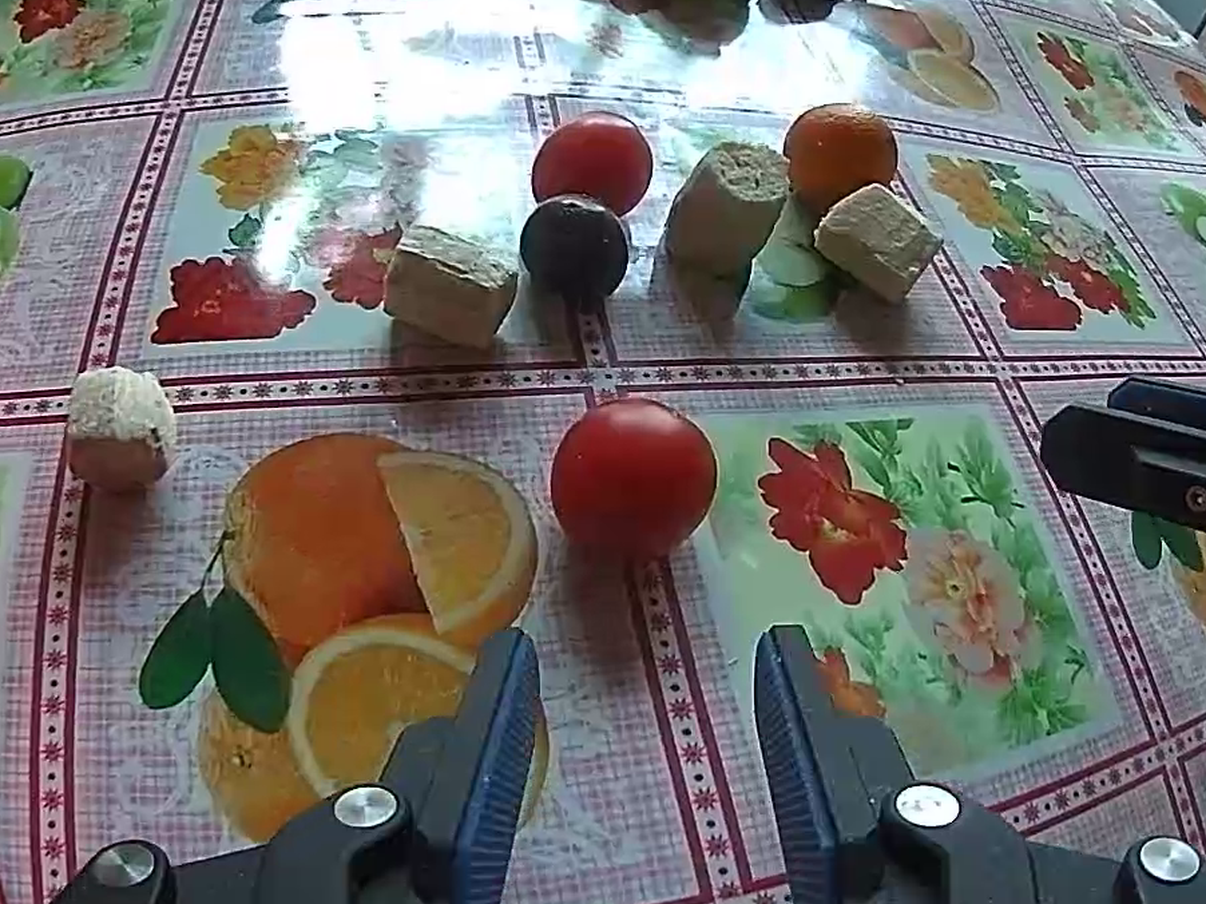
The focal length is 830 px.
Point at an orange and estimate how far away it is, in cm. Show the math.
Position in the image: (465, 522)
Edges: (410, 558), (530, 517)
Apparent span = √((530 − 410)² + (558 − 517)²) = 127 px
Real span ≈ 2.6 cm
Distance from the camera = focal length × real span / apparent span = 830 × 2.6 / 127 = 17.0 cm
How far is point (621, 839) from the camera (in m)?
0.136
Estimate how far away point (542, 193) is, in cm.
21.0
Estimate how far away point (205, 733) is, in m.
0.129
